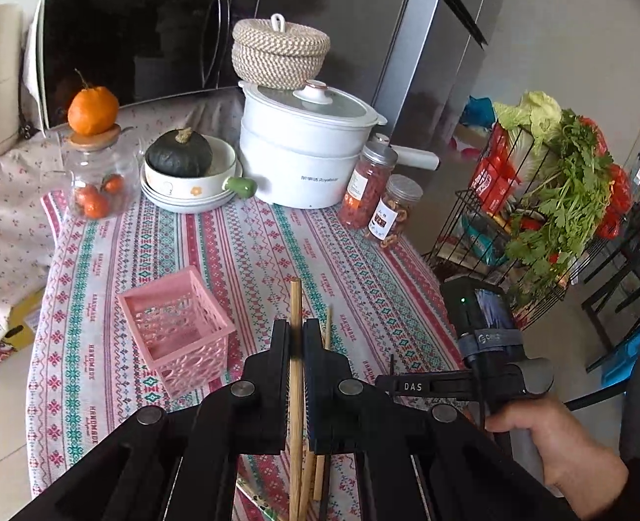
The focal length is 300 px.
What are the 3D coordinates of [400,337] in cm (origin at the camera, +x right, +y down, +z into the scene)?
(11.0, 10.4, 39.6)

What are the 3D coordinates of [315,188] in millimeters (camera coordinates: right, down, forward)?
(-7, -117, 490)

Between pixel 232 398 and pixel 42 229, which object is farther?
pixel 42 229

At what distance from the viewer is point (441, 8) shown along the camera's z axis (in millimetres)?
457

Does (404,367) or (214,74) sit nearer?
(404,367)

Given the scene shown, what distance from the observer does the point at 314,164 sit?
1.485 ft

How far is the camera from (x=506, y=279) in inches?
20.57

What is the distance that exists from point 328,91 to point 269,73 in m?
0.14

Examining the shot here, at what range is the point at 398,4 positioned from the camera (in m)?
0.48

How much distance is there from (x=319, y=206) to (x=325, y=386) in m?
0.46

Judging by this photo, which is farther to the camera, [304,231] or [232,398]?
[304,231]

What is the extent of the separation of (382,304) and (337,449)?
1.229 feet

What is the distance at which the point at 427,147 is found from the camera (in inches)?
42.10

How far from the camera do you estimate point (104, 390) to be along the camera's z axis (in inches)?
9.20

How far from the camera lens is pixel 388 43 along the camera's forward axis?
1.799 ft

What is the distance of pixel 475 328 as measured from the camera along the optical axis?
0.22 meters

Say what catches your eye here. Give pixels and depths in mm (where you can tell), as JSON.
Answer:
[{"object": "pink holder basket", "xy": [176, 323], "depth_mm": 285}, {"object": "squash", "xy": [188, 170], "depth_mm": 403}, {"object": "wooden chopstick", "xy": [295, 303]}, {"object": "glass jar", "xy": [97, 175]}, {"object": "white pot", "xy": [306, 150], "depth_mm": 433}]

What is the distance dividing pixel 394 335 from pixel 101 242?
438 millimetres
